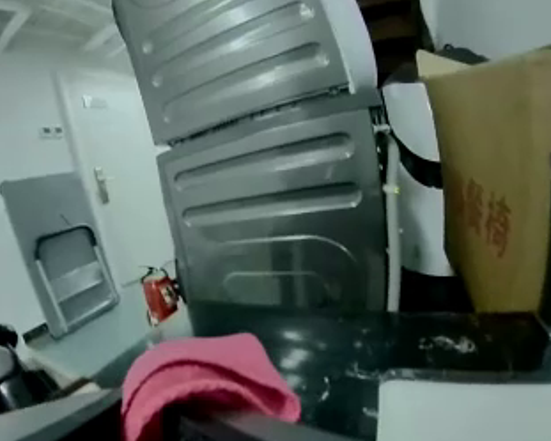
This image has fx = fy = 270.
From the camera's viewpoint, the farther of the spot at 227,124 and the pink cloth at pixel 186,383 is the spot at 227,124.
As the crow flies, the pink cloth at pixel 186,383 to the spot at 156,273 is 1039 mm.
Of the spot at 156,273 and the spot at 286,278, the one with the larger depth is the spot at 156,273.
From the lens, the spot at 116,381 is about 217 mm away.
